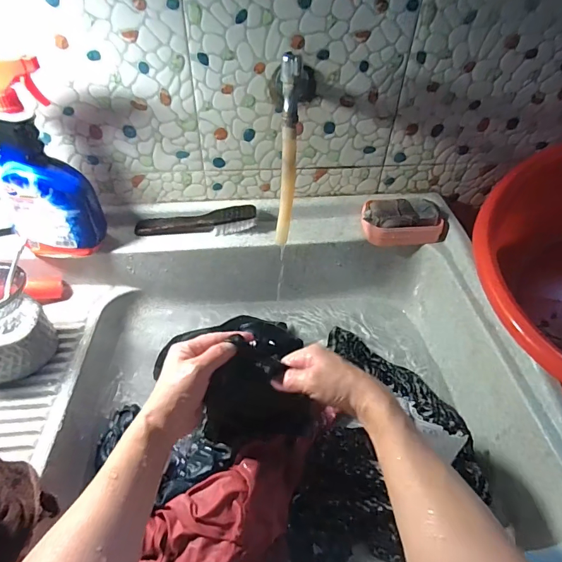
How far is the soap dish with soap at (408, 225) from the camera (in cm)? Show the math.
Edges: (360, 222), (445, 222)
True size across the view: about 14.3 cm
Size in the image = 445 - 360 = 85 px
Focal length: about 390 px
Distance = focal length * true size / size in the image = 390 * 14.3 / 85 = 65.6 cm
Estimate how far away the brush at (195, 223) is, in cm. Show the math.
Edges: (134, 234), (256, 216)
True size across the view: about 20.4 cm
Size in the image = sqrt((256 - 134)^2 + (234 - 216)^2) = 123 px
Distance = focal length * true size / size in the image = 390 * 20.4 / 123 = 64.7 cm
